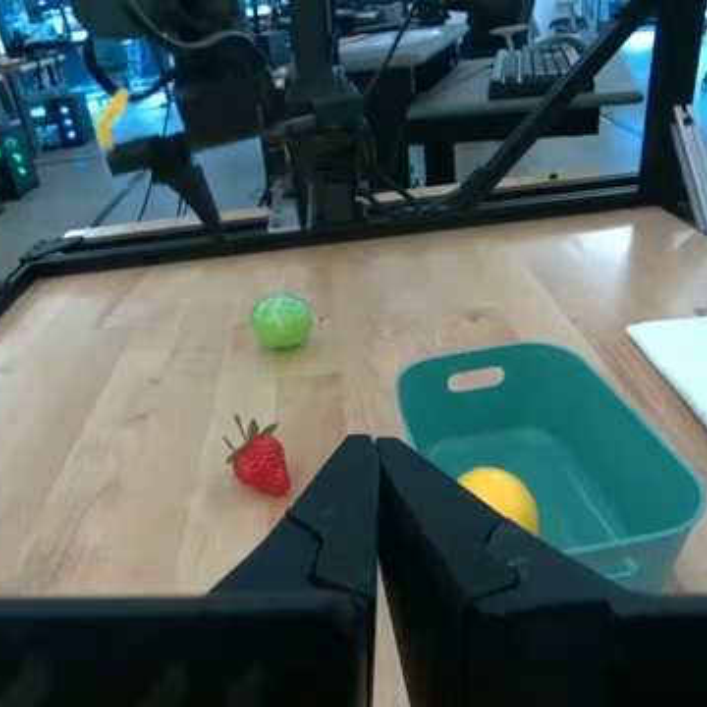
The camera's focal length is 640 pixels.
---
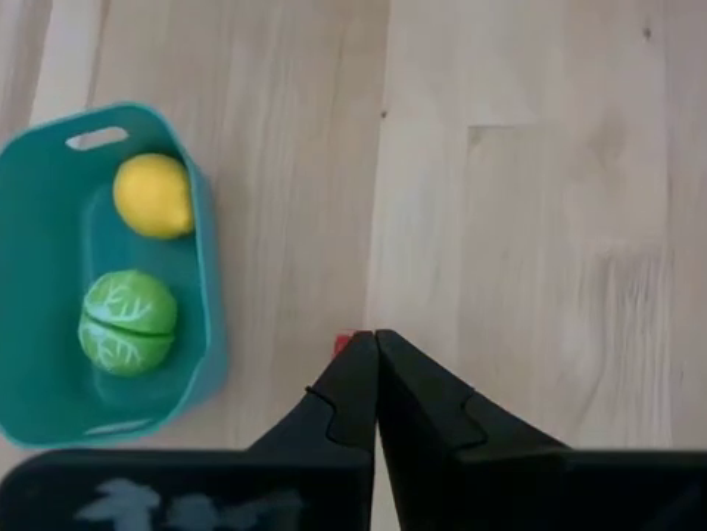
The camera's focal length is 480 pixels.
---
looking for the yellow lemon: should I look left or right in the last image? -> Left.
